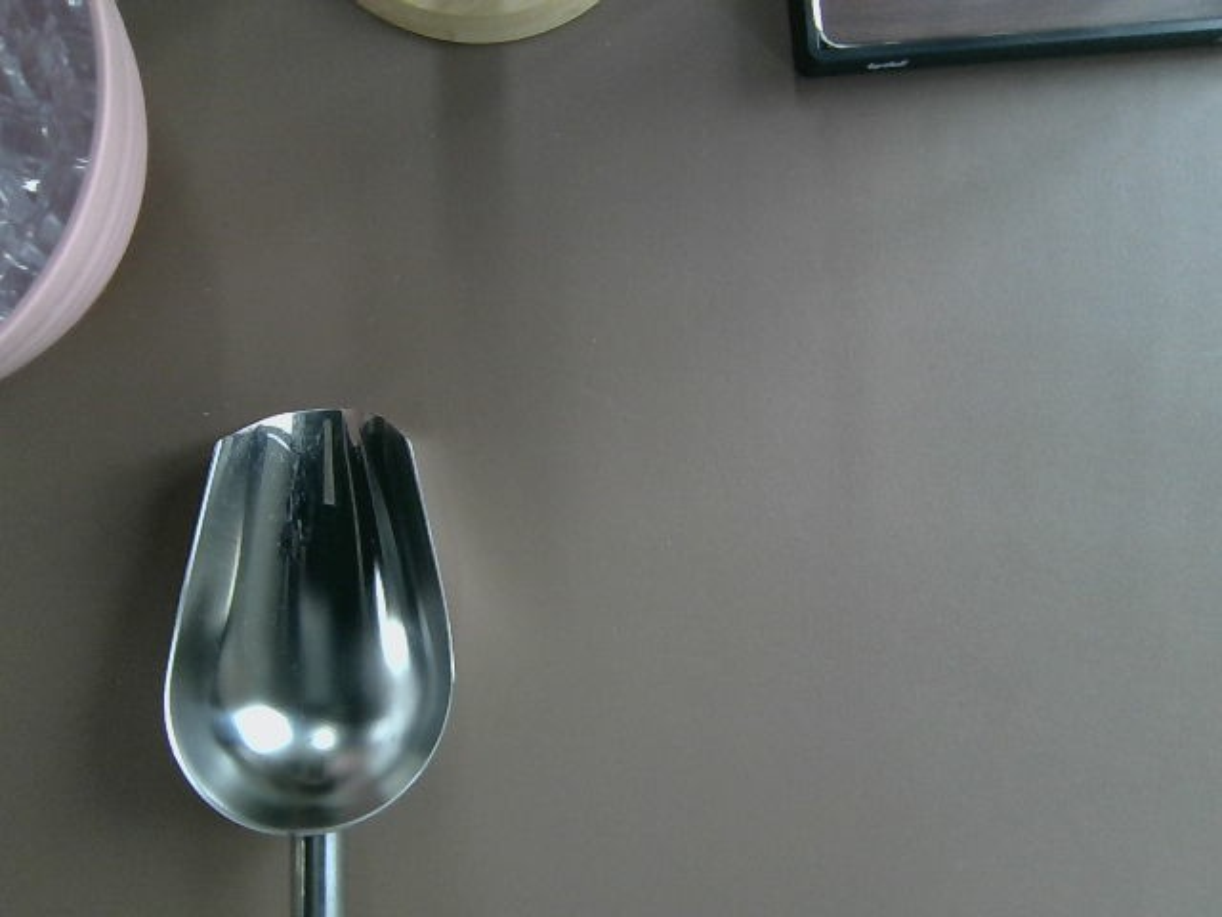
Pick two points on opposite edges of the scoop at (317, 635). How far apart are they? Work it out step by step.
Real size ≈ 14.8 cm
Endpoints: (281, 833), (357, 416)
Apparent size = √((357 − 281)² + (833 − 416)²) = 424 px
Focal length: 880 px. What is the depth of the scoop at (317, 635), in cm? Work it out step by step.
Distance = focal length × real size ÷ apparent size = 880 × 14.8 ÷ 424 = 30.7 cm
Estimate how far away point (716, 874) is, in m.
0.352
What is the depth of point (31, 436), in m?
0.331
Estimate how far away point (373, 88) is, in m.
0.338
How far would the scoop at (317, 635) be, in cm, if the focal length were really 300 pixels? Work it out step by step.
Distance = focal length × real size ÷ apparent size = 300 × 14.8 ÷ 424 = 10.5 cm
